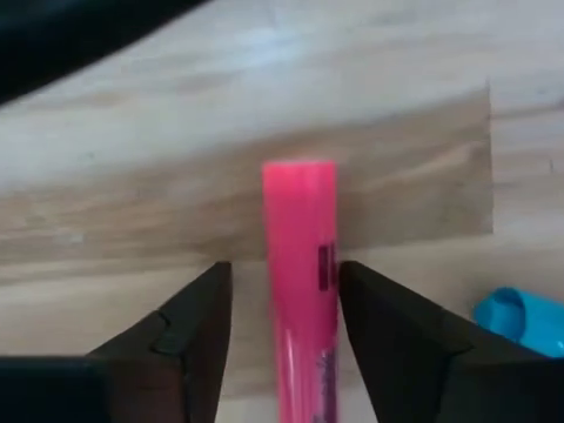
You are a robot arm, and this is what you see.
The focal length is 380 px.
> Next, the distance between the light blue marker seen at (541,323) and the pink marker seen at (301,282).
0.063 m
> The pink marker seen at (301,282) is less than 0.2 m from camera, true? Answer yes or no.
yes
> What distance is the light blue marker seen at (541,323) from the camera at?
0.103 m
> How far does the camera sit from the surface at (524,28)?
0.105 m
